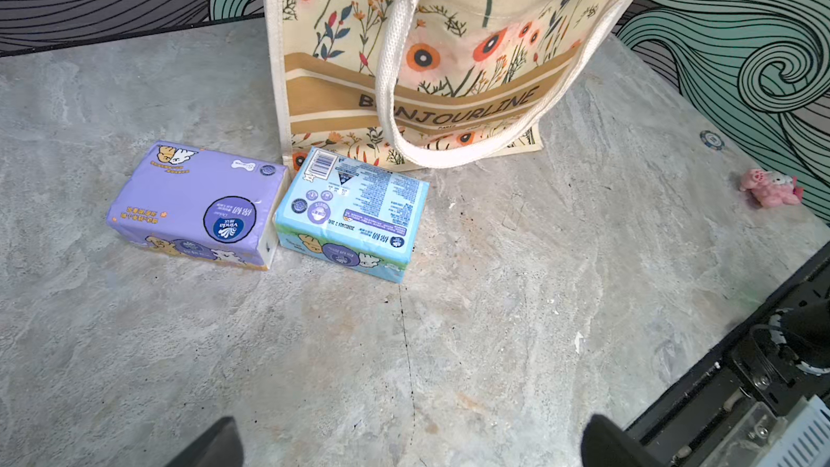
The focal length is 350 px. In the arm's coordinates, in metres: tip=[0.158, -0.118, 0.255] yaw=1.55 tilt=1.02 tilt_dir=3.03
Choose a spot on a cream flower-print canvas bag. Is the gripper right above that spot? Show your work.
Cream flower-print canvas bag: at (427, 55)
Going straight down, the gripper lands at: (367, 444)
Offset right in the image ≈ 0.024 m
Offset up in the image ≈ 0.256 m
Image right, in the arm's axes = (cos(yaw), sin(yaw)) = (cos(1.55), sin(1.55)) = (0.021, 1.000)
Image up, in the arm's axes = (-sin(yaw), cos(yaw)) = (-1.000, 0.021)
Move = offset right × image right + offset up × image up = 0.024 × (0.021, 1.000) + 0.256 × (-1.000, 0.021) = (-0.255, 0.029) m
New position = tip + move = (0.158, -0.118) + (-0.255, 0.029) = (-0.097, -0.089) m
Distance to move = √((-0.255)² + 0.029²) = 0.257 m
Lined up (within 0.02 m)? 0.257 ≥ 0.02, so no
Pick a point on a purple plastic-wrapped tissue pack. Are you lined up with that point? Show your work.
Purple plastic-wrapped tissue pack: at (196, 204)
Going straight down, the gripper lands at: (367, 444)
Offset right in the image ≈ -0.177 m
Offset up in the image ≈ 0.183 m
Image right, in the arm's axes = (cos(yaw), sin(yaw)) = (cos(1.55), sin(1.55)) = (0.021, 1.000)
Image up, in the arm's axes = (-sin(yaw), cos(yaw)) = (-1.000, 0.021)
Move = offset right × image right + offset up × image up = -0.177 × (0.021, 1.000) + 0.183 × (-1.000, 0.021) = (-0.187, -0.173) m
New position = tip + move = (0.158, -0.118) + (-0.187, -0.173) = (-0.029, -0.291) m
Distance to move = √((-0.187)² + (-0.173)²) = 0.255 m
Lined up (within 0.02 m)? 0.255 ≥ 0.02, so no
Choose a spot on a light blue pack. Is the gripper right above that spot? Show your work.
Light blue pack: at (350, 208)
Going straight down, the gripper lands at: (367, 444)
Offset right in the image ≈ -0.033 m
Offset up in the image ≈ 0.191 m
Image right, in the arm's axes = (cos(yaw), sin(yaw)) = (cos(1.55), sin(1.55)) = (0.021, 1.000)
Image up, in the arm's axes = (-sin(yaw), cos(yaw)) = (-1.000, 0.021)
Move = offset right × image right + offset up × image up = -0.033 × (0.021, 1.000) + 0.191 × (-1.000, 0.021) = (-0.192, -0.029) m
New position = tip + move = (0.158, -0.118) + (-0.192, -0.029) = (-0.034, -0.147) m
Distance to move = √((-0.192)² + (-0.029)²) = 0.194 m
Lined up (within 0.02 m)? 0.194 ≥ 0.02, so no
